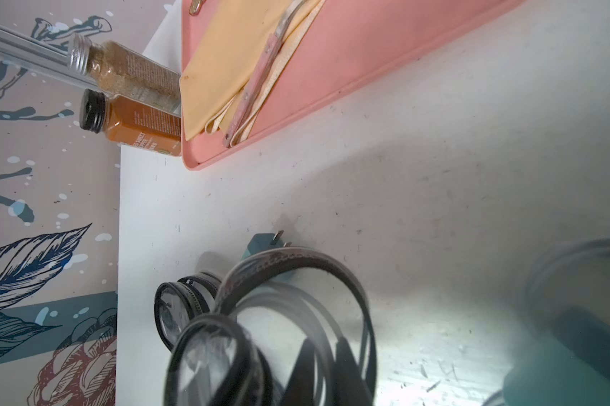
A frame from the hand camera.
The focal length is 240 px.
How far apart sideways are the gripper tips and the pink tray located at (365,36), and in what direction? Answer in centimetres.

right by 2.9 cm

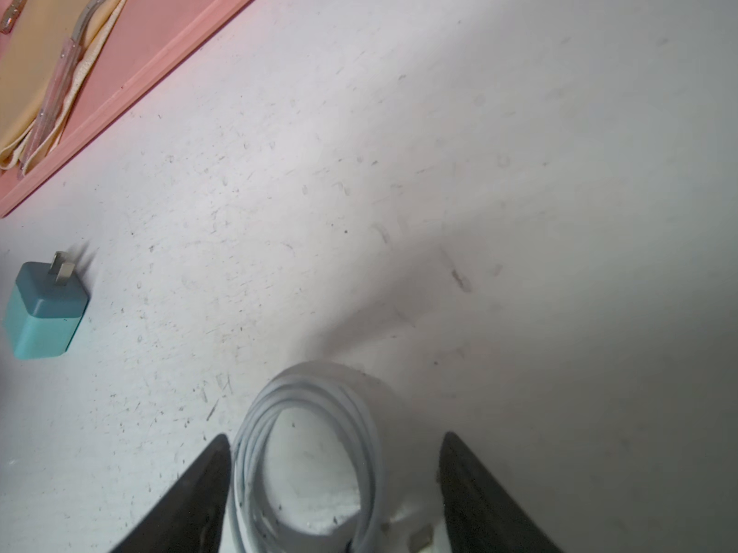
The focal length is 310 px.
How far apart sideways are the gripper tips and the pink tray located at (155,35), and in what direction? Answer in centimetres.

left by 12.0 cm

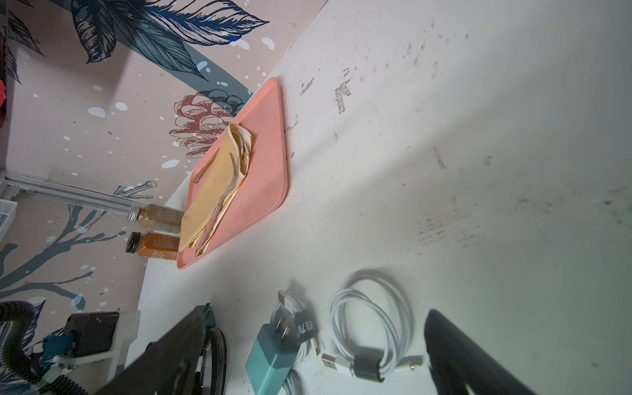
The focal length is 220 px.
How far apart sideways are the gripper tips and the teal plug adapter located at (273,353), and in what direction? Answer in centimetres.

left by 4.0 cm

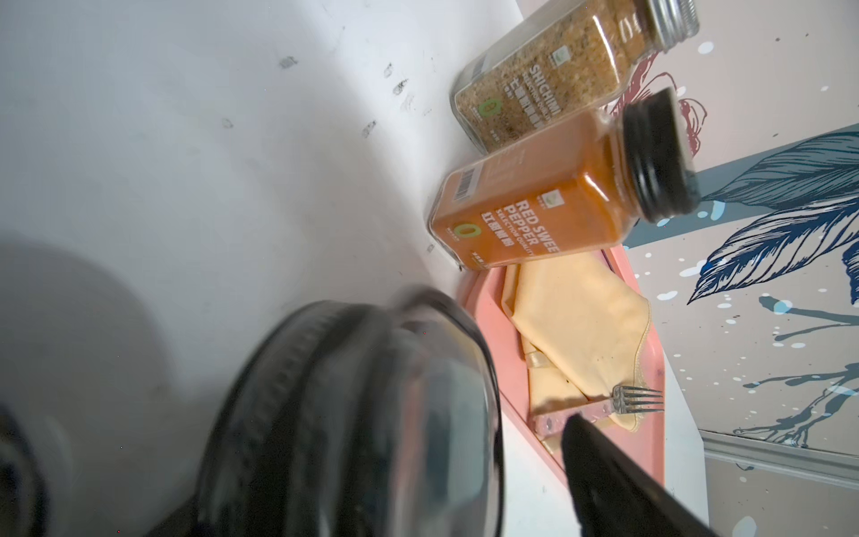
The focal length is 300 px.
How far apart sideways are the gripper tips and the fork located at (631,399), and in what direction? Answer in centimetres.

right by 21.0 cm

